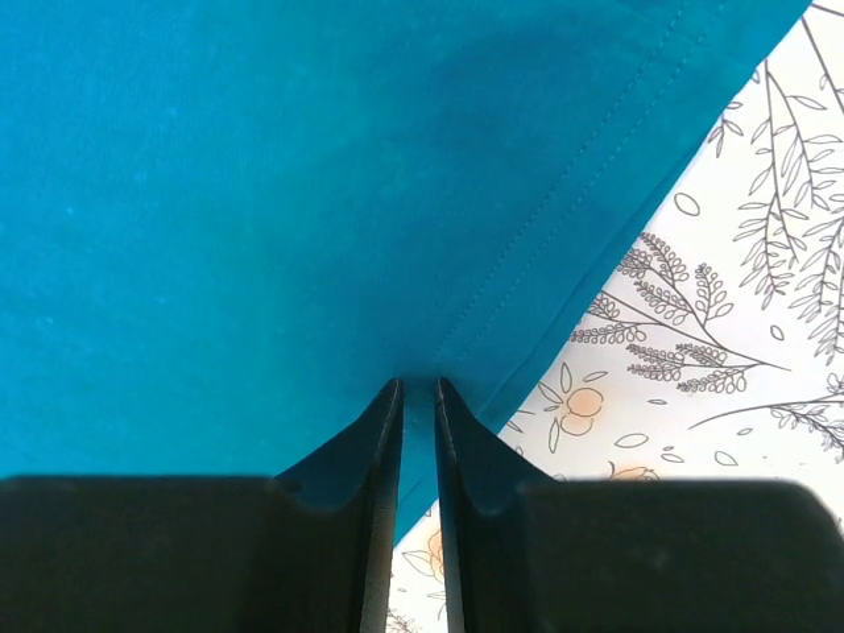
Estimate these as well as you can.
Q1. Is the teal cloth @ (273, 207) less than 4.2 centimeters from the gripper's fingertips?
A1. nope

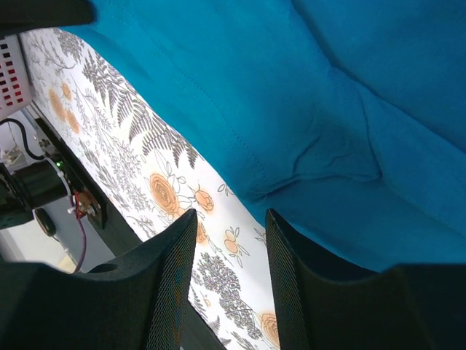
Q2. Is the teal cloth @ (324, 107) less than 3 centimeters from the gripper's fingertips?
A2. nope

